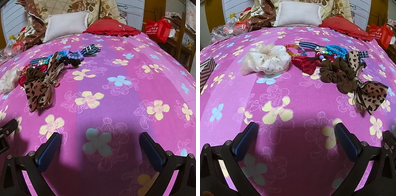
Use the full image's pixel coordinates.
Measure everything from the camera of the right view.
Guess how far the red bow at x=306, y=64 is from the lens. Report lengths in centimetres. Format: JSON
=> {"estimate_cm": 17.1}
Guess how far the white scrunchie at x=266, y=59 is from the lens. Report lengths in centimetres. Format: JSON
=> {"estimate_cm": 15.3}
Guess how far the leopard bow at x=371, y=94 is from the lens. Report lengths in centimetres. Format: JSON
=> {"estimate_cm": 10.7}
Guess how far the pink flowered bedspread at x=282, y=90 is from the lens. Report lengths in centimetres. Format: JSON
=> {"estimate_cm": 14.9}
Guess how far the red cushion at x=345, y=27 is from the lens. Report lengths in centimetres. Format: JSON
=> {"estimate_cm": 43.0}
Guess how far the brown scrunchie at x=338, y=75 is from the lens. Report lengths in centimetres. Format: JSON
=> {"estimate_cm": 14.5}
